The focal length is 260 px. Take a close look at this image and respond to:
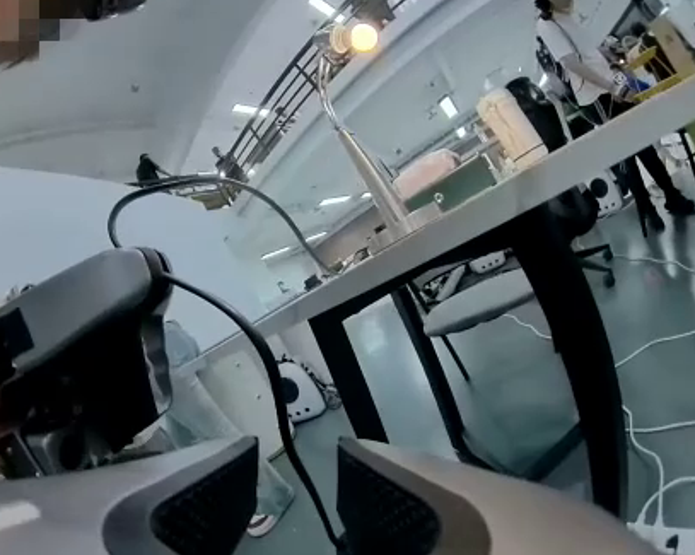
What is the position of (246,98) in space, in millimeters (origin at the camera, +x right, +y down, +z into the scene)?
(-1928, -3841, 4767)

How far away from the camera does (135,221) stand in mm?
1594

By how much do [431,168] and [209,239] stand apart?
200.6 centimetres

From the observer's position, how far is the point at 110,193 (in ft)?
4.946

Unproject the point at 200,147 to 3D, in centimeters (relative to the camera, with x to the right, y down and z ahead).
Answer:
(-318.8, -308.0, 514.4)

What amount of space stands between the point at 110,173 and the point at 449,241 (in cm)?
705.3

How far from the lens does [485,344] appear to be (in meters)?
1.342

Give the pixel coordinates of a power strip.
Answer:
[670,540]

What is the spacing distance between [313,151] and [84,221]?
106.37 inches

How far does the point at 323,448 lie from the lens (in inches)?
44.39

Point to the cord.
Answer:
(272, 369)

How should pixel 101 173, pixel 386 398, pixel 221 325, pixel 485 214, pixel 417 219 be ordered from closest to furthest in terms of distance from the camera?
pixel 485 214, pixel 417 219, pixel 386 398, pixel 221 325, pixel 101 173

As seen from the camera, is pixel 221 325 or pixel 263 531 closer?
pixel 263 531

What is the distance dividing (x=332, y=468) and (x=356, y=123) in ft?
11.641

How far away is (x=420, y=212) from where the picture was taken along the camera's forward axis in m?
0.411

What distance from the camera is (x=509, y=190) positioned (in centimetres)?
10.1

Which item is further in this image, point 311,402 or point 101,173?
point 101,173

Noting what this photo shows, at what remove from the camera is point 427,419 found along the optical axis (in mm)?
1022

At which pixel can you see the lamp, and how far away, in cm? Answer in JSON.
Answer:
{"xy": [366, 164], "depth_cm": 45.5}

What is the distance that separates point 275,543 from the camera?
61.6cm
